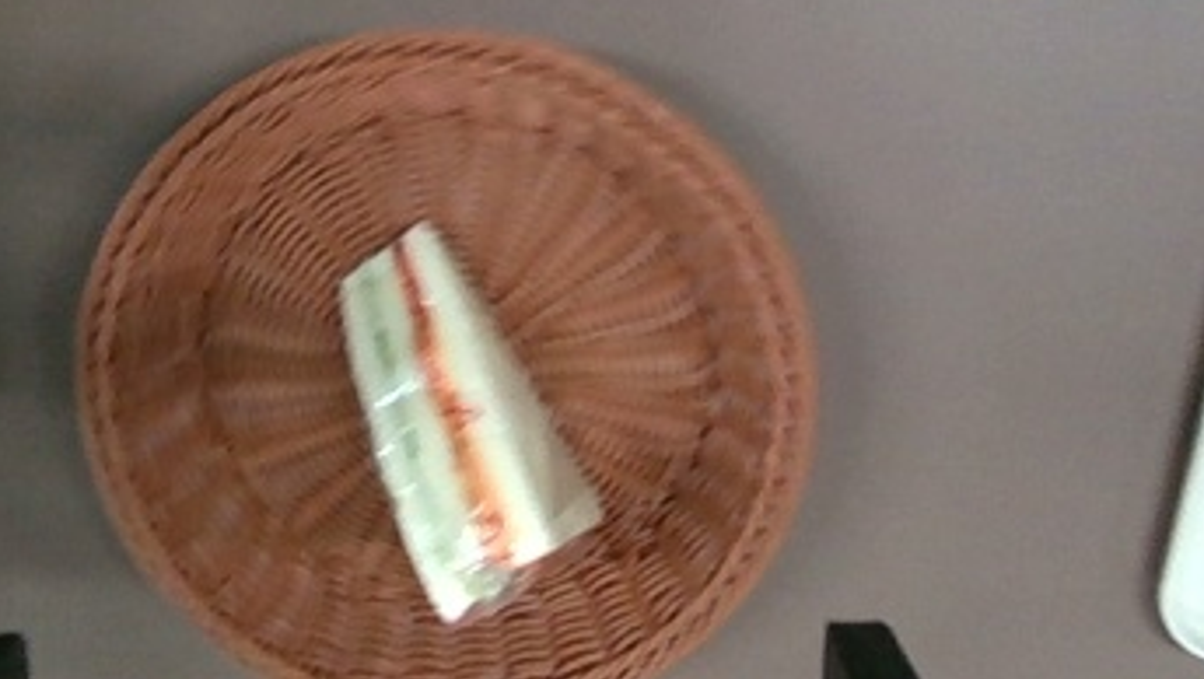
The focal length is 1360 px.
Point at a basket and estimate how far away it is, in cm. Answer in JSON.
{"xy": [211, 386], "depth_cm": 58.0}
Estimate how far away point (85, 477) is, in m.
0.60
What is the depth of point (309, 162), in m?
0.56
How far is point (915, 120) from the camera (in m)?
0.56
